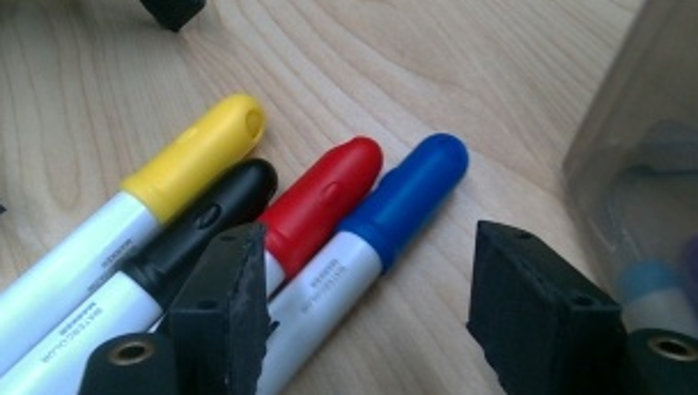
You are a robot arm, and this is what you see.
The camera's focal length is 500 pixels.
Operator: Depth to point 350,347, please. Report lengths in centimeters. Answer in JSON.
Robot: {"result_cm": 12.0}
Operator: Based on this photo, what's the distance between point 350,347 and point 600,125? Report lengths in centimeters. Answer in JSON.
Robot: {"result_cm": 8.5}
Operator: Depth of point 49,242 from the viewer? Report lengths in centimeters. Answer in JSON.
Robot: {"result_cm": 12.8}
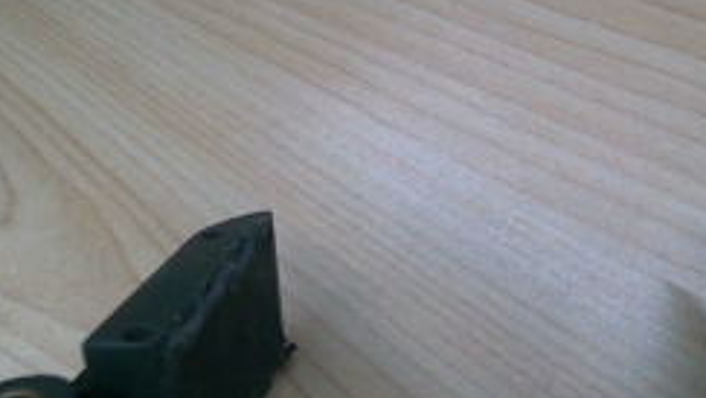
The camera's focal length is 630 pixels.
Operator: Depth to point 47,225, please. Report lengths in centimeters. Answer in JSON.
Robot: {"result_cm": 12.3}
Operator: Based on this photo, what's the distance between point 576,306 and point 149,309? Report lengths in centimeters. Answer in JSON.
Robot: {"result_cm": 6.8}
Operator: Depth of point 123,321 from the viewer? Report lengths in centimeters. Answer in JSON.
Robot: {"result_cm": 6.6}
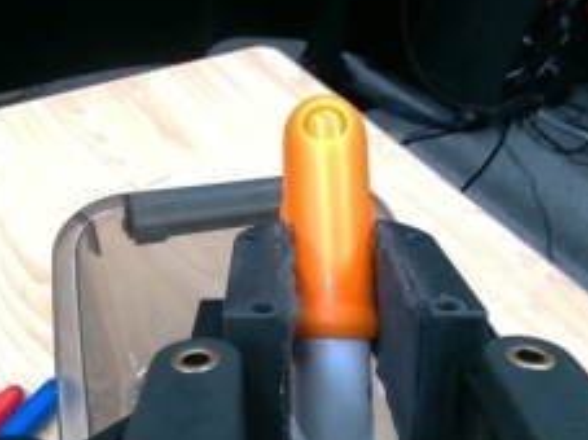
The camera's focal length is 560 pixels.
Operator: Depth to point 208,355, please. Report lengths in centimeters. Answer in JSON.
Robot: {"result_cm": 7.1}
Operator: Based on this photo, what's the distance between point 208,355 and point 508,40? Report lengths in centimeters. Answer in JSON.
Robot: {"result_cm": 173.5}
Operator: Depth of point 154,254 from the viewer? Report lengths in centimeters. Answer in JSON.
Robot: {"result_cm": 29.5}
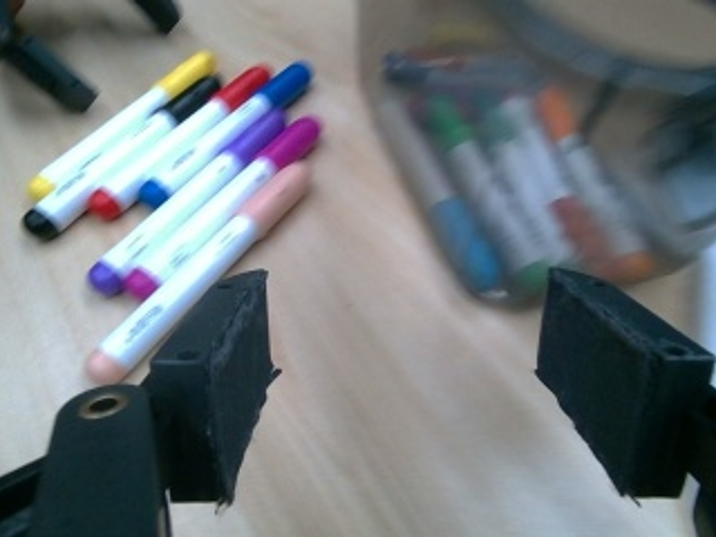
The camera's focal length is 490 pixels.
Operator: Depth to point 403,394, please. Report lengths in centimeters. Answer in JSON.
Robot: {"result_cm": 19.3}
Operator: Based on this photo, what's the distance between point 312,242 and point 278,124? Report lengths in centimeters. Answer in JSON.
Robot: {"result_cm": 7.5}
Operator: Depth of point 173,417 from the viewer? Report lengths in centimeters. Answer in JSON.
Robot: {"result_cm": 6.8}
